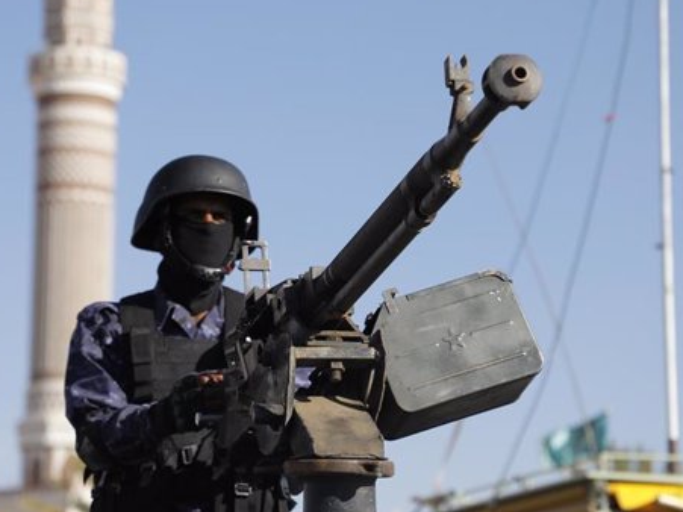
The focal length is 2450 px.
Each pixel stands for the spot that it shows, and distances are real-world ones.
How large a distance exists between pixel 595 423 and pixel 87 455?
2741cm

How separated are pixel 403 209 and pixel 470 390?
419mm

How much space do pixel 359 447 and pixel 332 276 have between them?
48 centimetres

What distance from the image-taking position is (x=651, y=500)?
58.9 feet

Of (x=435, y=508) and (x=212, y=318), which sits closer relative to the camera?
(x=212, y=318)

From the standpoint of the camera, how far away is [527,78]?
4.90 m

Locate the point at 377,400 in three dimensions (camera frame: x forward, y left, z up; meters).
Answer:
(5.42, -0.08, -0.32)

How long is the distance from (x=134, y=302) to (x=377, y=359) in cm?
137

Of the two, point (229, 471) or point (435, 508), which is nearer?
point (229, 471)

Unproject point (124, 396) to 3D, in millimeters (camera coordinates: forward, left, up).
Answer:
(6316, 558, -361)

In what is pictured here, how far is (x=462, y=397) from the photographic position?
5353 mm

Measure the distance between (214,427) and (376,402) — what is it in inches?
26.5

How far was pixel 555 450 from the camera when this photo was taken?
128 feet

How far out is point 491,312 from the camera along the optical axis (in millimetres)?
5429

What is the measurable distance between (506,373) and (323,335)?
45cm

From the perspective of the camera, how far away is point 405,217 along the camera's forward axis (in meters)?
5.33

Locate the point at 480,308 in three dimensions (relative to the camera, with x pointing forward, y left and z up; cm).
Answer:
(541, -31, -12)

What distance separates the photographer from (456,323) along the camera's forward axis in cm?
539

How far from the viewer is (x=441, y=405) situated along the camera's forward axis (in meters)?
5.35

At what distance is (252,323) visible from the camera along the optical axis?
19.1 feet

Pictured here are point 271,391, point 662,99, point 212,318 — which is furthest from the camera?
point 662,99

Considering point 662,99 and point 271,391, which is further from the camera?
point 662,99

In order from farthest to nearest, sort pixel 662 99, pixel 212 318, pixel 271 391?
pixel 662 99 → pixel 212 318 → pixel 271 391
